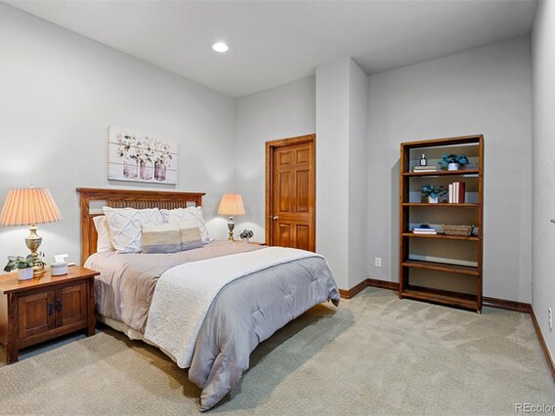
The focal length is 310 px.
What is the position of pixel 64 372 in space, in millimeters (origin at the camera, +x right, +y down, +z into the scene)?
(-1439, 1109, 2026)

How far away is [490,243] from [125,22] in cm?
445

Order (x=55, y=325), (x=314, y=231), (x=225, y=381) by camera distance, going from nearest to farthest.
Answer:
1. (x=225, y=381)
2. (x=55, y=325)
3. (x=314, y=231)

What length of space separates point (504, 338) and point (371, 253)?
1.78m

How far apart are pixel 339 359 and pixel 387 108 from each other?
127 inches

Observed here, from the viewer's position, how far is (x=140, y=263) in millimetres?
2520

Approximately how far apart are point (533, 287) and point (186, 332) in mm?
3266

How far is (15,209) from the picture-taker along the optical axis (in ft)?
7.78

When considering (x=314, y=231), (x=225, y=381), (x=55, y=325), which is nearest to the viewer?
(x=225, y=381)

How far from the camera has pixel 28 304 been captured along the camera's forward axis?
2215 mm

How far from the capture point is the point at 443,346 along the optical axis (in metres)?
2.52

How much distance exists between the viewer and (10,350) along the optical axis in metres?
2.11

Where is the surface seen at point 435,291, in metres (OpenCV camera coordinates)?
(1.88, 1.00, 3.76)

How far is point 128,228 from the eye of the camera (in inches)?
118

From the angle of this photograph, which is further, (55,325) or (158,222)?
(158,222)

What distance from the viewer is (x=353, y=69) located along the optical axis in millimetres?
3842

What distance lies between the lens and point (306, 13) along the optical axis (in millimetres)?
2852

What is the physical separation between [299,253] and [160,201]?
195 centimetres

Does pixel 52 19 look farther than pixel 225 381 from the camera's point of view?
Yes

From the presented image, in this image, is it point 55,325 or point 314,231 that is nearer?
point 55,325

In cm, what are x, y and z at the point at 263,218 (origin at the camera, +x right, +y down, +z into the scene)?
(-23, 16, 483)

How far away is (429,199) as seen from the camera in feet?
11.9

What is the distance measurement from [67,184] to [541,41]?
14.5 feet
